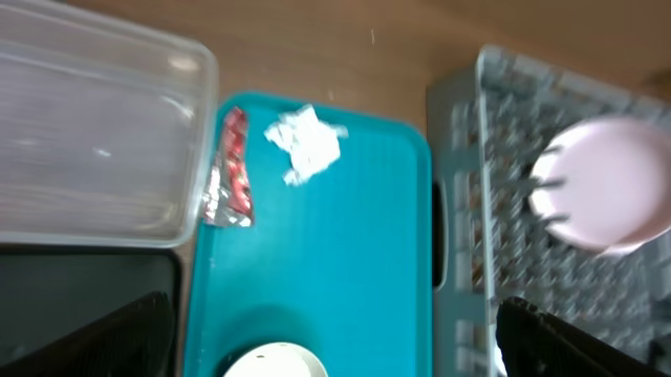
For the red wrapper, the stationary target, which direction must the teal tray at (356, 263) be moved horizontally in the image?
left

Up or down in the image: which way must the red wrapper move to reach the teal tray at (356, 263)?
down

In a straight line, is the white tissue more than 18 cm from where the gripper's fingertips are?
Yes

